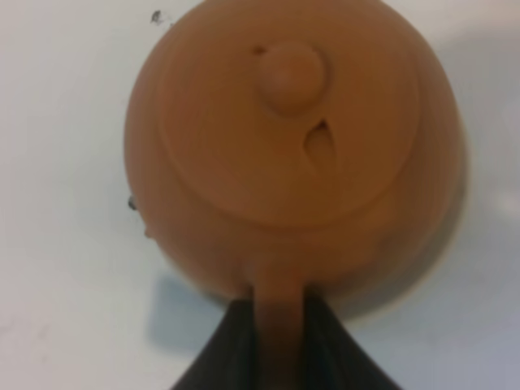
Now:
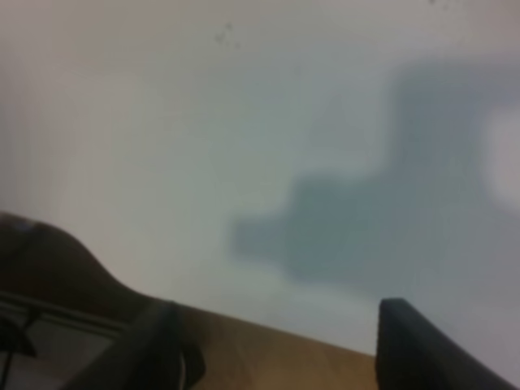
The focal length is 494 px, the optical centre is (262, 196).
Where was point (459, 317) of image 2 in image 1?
out of view
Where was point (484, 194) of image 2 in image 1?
out of view
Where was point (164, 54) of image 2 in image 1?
out of view
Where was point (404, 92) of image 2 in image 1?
out of view
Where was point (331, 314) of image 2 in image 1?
out of view
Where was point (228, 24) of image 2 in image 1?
out of view
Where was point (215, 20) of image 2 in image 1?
out of view
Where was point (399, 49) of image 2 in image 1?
out of view
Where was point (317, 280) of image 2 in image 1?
out of view
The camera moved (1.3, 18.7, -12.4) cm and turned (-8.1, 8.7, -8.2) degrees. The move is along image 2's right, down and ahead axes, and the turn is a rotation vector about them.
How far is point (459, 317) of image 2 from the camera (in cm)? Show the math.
Match in image 1: out of view, so can't triangulate
Depth by eye ≈ 29.9 cm
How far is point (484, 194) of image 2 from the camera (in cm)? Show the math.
Match in image 1: out of view, so can't triangulate
Depth by eye ≈ 30.1 cm
